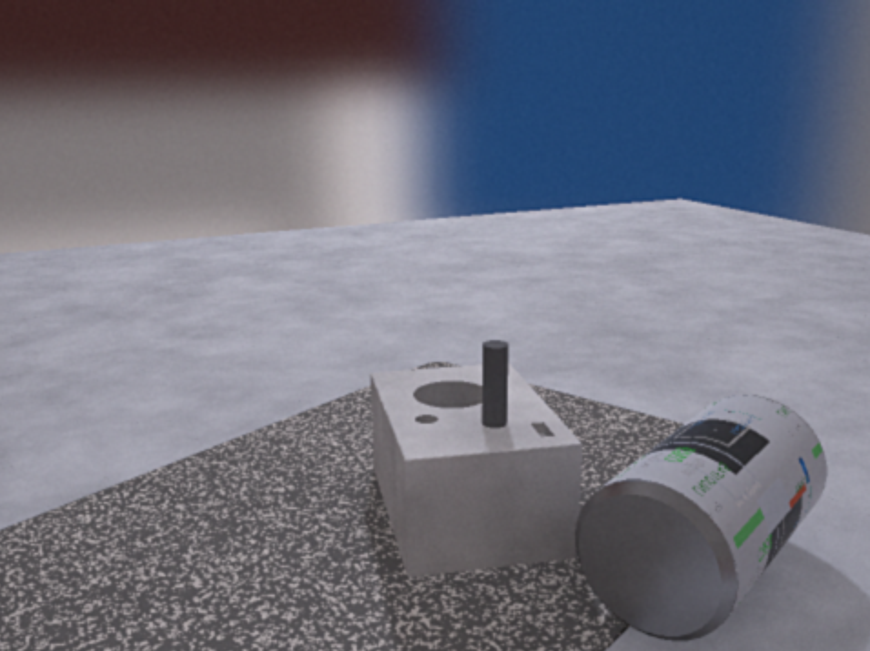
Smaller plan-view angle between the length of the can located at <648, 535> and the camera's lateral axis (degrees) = 52°
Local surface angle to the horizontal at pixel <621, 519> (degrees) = 90°
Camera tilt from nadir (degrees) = 74°
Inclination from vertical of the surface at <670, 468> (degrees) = 86°
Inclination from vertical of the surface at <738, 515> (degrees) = 40°
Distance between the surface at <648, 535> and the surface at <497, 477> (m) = 0.07 m
